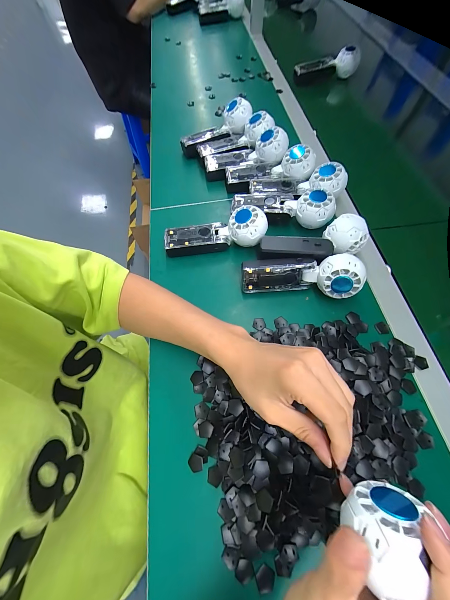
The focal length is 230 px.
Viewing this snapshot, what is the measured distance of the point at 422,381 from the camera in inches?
11.49

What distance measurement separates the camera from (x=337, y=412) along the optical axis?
0.163m

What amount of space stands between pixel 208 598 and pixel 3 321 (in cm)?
33.3

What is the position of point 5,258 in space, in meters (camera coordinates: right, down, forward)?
(-0.210, -0.040, 0.216)

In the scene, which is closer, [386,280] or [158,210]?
[386,280]

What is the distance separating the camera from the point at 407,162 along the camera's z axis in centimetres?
113.1

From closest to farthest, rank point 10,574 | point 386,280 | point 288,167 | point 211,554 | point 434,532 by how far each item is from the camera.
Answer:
point 434,532
point 10,574
point 211,554
point 386,280
point 288,167

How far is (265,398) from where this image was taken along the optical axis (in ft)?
0.647

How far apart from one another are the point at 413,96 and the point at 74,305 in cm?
164.5

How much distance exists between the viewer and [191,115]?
1.968ft

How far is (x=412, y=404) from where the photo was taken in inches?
11.06

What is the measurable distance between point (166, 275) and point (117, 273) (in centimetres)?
8.7

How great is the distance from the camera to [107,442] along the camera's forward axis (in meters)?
0.364

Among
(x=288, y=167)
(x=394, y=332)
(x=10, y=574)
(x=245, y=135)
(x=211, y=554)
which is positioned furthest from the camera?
(x=245, y=135)

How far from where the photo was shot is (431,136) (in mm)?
1092

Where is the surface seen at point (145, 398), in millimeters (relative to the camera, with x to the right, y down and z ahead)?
(-158, 194, 448)

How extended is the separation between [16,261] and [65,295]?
5.4 cm

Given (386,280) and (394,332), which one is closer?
(394,332)

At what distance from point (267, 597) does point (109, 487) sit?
25.2 cm

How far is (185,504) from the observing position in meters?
0.279

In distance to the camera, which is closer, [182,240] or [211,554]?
[211,554]

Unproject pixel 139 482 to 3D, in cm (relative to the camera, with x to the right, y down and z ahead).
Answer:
(-14.8, 31.9, 39.4)

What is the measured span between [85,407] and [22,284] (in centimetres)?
19.4
